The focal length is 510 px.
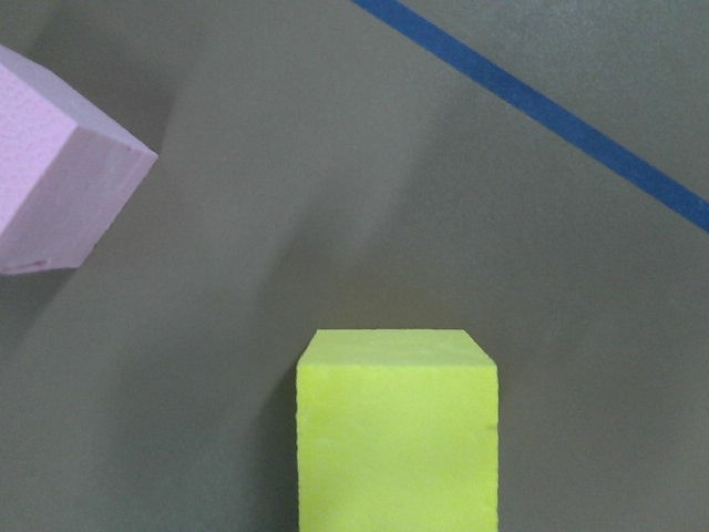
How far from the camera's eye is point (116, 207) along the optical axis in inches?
8.53

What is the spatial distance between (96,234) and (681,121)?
0.249 metres

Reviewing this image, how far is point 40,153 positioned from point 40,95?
0.018 metres

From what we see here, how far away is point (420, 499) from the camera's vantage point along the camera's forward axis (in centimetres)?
15.3

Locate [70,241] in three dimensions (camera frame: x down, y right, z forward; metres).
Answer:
(-0.009, -0.112, 0.200)

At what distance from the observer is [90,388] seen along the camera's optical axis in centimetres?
22.6

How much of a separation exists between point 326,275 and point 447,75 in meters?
0.098

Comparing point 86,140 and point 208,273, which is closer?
point 86,140

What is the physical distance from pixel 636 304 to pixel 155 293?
0.674ft

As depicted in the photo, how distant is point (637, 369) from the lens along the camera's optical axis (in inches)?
8.50

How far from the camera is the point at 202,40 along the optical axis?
217mm

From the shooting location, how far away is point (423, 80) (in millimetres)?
214

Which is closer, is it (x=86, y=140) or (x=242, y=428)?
(x=86, y=140)

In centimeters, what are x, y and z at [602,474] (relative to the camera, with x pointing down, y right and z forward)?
(9.1, 10.6, 21.9)

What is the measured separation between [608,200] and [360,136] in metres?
0.107

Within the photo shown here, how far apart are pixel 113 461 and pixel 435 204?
182 mm

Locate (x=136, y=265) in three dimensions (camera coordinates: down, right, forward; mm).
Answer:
(1, -95, 223)

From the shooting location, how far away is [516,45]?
212mm

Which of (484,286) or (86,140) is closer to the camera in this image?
(86,140)

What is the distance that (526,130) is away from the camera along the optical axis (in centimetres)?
21.3

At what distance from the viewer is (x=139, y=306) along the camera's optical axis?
0.733 ft
